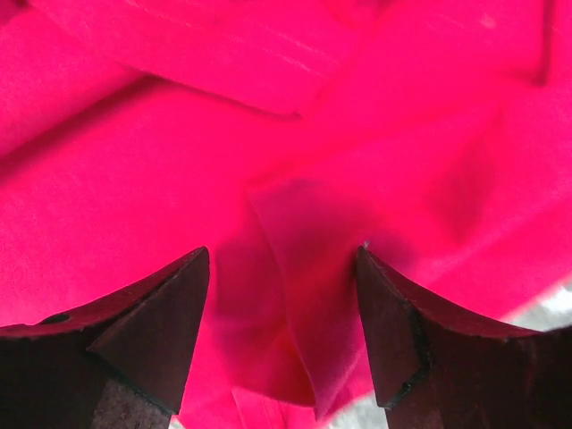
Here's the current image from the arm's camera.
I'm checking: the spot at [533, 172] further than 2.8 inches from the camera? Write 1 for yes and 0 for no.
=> 1
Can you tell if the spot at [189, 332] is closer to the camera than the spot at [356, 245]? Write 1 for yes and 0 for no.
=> 1
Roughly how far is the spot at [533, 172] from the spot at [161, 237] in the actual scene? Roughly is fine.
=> About 6 inches
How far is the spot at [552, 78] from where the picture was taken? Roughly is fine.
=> About 5 inches
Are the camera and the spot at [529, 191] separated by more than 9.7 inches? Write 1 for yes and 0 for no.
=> 0
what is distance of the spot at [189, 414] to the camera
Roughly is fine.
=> About 8 inches
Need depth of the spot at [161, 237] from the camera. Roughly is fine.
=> About 6 inches
